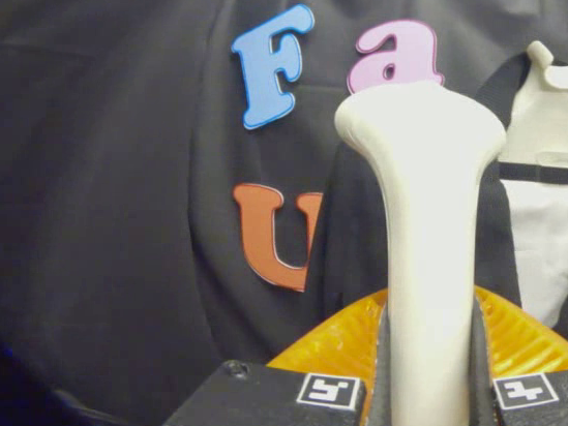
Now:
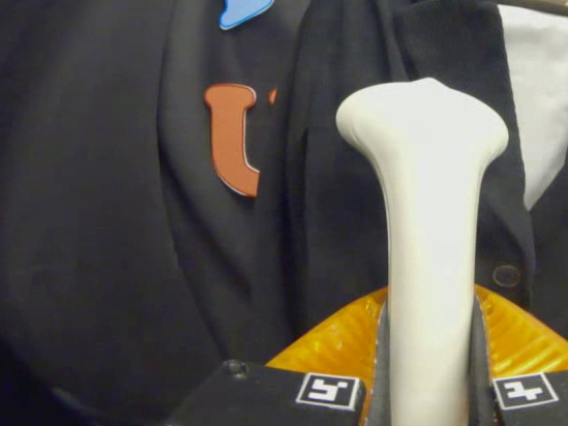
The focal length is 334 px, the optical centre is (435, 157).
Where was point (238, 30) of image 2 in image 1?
[262, 131]
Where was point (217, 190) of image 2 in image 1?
[250, 279]
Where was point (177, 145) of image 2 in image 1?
[208, 236]
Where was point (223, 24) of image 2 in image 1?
[247, 123]
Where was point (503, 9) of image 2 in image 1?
[512, 192]
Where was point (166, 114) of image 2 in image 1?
[195, 206]
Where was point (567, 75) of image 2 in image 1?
out of view
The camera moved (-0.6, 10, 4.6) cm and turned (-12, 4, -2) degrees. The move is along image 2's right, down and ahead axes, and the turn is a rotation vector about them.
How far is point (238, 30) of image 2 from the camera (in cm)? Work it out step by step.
Same point in image 1: (262, 131)
Lens distortion: too large to triangulate
Depth ~ 60.5 cm
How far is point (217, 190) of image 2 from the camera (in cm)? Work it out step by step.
Same point in image 1: (250, 279)
Lens distortion: too large to triangulate
Depth ~ 67.0 cm
